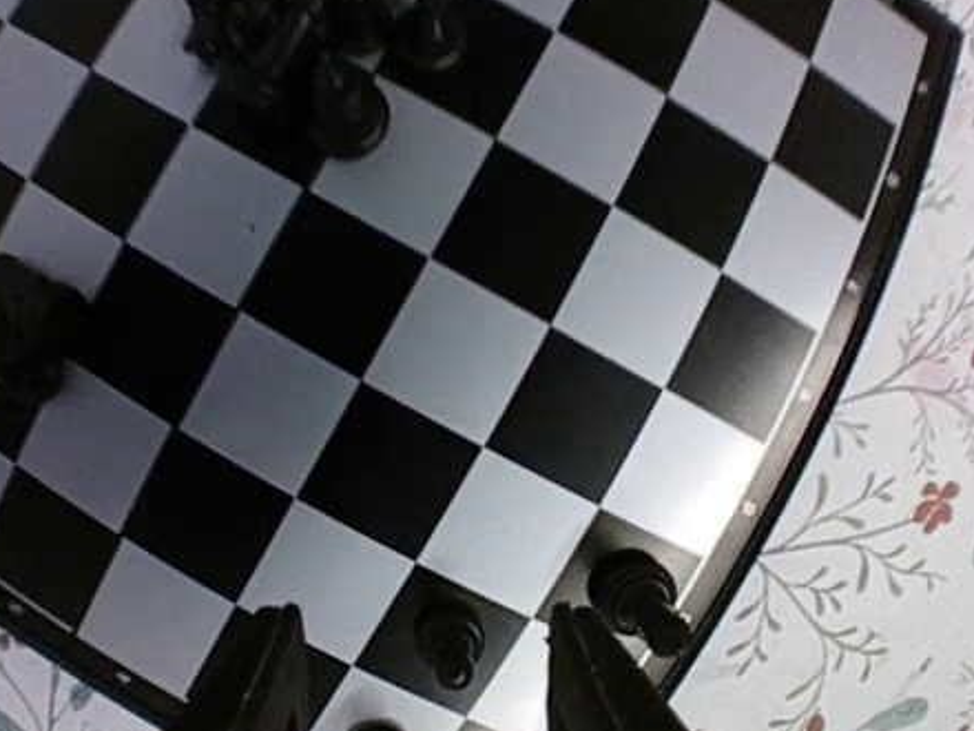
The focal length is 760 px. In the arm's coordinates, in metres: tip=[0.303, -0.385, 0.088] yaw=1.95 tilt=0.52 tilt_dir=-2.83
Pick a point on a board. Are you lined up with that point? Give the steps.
Board: pixel (454, 335)
Going straight down, the gripper lands at: (415, 509)
Gap right in the image ≈ 0.009 m
Gap up in the image ≈ 0.041 m
Image right, in the arm's axes = (cos(yaw), sin(yaw)) = (cos(1.95), sin(1.95)) = (-0.370, 0.929)
Image up, in the arm's axes = (-sin(yaw), cos(yaw)) = (-0.929, -0.370)
Move = gap right × image right + gap up × image up = 0.009 × (-0.370, 0.929) + 0.041 × (-0.929, -0.370) = (-0.041, -0.007) m
Target = tip + move = (0.303, -0.385) + (-0.041, -0.007) = (0.262, -0.392) m
Length of the move = √((-0.041)² + (-0.007)²) = 0.042 m
Lined up (within 0.02 m)? 0.042 ≥ 0.02, so no
